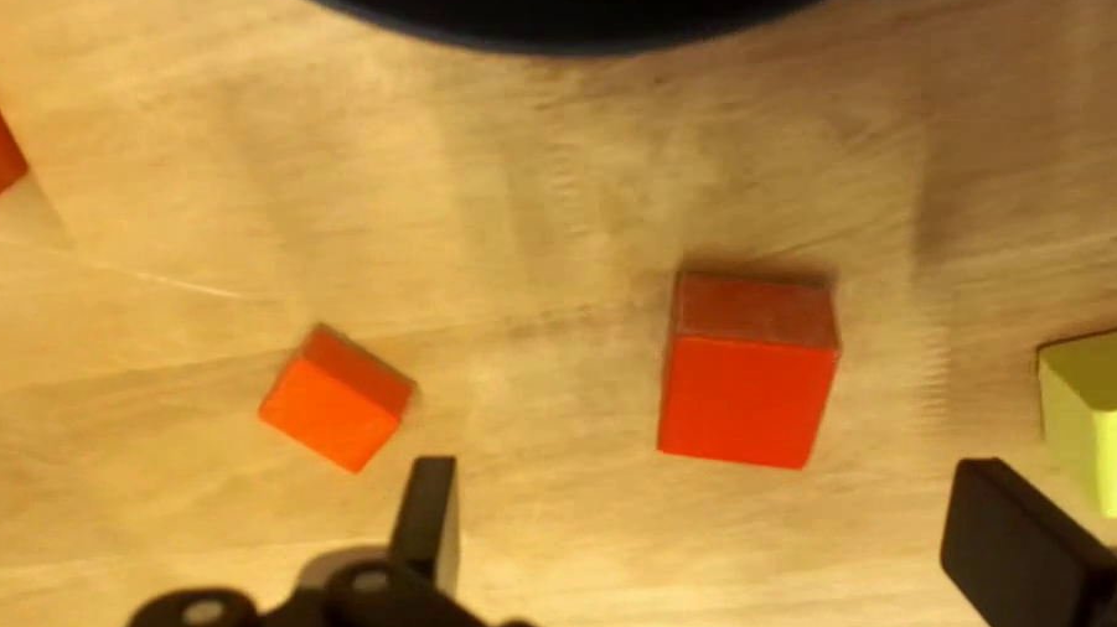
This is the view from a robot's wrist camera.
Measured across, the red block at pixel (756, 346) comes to 3.8 cm.
